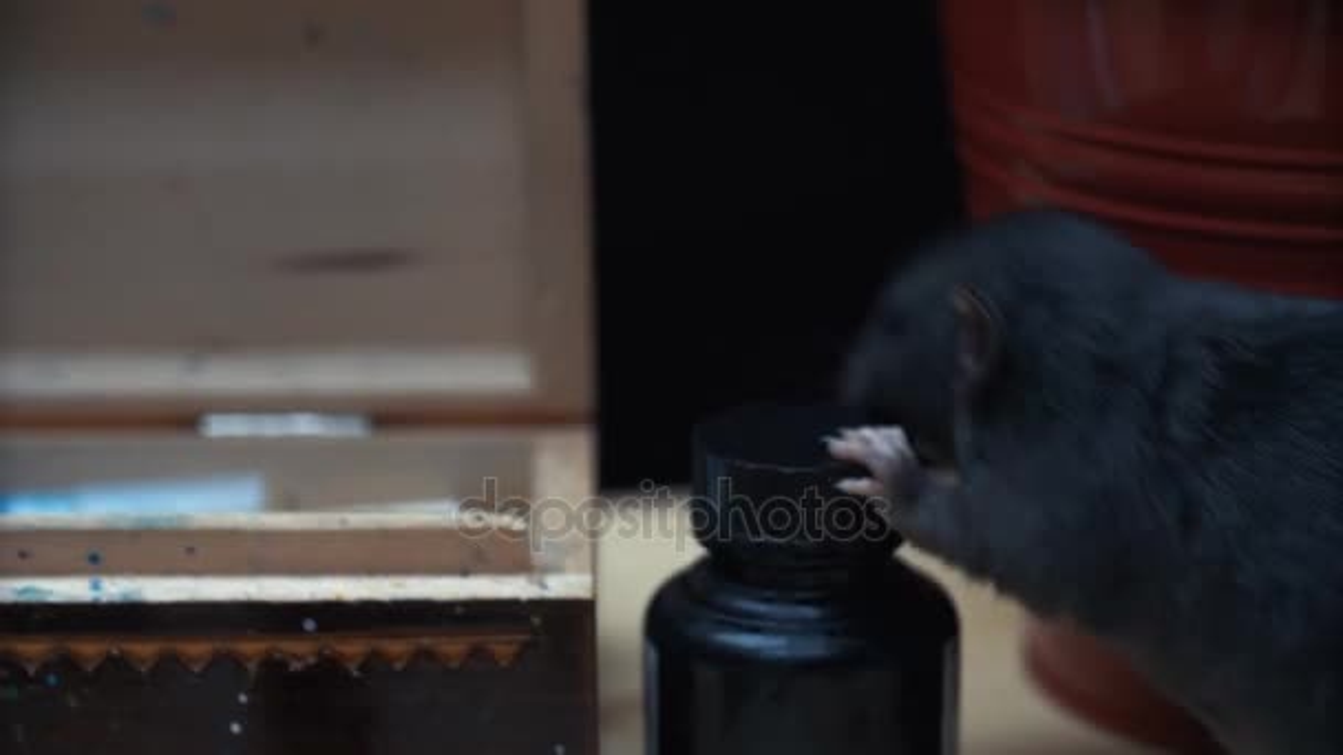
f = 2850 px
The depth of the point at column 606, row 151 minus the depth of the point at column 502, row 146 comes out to 11.4 cm.
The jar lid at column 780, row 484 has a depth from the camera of 50.0 cm.
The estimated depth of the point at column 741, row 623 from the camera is 51.0 cm.
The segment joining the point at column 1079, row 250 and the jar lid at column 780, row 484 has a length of 7.7 cm.
